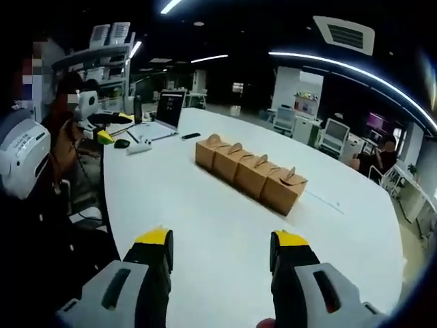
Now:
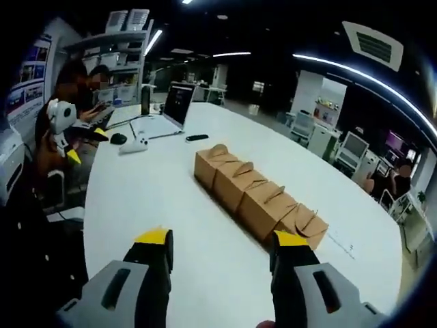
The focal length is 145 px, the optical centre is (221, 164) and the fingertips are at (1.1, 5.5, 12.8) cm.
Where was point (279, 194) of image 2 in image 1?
[264, 162]
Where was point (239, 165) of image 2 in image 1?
[230, 146]
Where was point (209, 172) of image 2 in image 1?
[208, 155]
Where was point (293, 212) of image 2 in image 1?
[277, 171]
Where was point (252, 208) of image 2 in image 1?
[246, 172]
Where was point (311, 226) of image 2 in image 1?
[292, 178]
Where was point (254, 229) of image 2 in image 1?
[250, 189]
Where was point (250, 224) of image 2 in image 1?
[246, 186]
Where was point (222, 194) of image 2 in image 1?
[220, 170]
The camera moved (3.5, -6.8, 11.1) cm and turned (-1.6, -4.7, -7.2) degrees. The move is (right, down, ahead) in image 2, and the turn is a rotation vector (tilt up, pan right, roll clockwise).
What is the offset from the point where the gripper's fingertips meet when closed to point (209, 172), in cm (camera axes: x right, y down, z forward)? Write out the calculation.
In image 1: (208, 155)
Lens distortion: small
With the camera's turn undone = (208, 155) rotated by (1.6, 4.7, 7.2) degrees = (221, 150)
Shift in y = 150 − 172 = -22 px
Pixels from centre = 150 − 164 = -14 px
Depth = (focal length × move down − pixels from centre × move ahead) / shift = (145 × (-6.8) − (-14) × 11.1) / (-22) = (-986 − (-155.4)) / (-22) = -830.6 / (-22) = 37.8 cm
Right of the camera = (x − centre x) × depth / focal length = (209 − 221) × 37.8 / 145 = -3.1 cm
Down from the camera = (y − centre y) × depth / focal length = (172 − 164) × 37.8 / 145 = 2.1 cm
Offset = (right, down, depth) − fingertips = (-3.1, 2.1, 37.8) − (1.1, 5.5, 12.8) = (-4.2, -3.4, 25.0) cm
Is that point where the fingertips would close? no
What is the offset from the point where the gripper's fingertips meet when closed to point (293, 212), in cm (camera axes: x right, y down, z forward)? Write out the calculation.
In image 1: (277, 171)
Lens distortion: too large to triangulate
Depth by eye ≈ 26.3 cm
Right of the camera ≈ 15.1 cm
Down from the camera ≈ 9.9 cm
Offset = (right, down, depth) − fingertips = (15.1, 9.9, 26.3) − (1.1, 5.5, 12.8) = (14.0, 4.4, 13.5) cm
Is that point where the fingertips would close? no
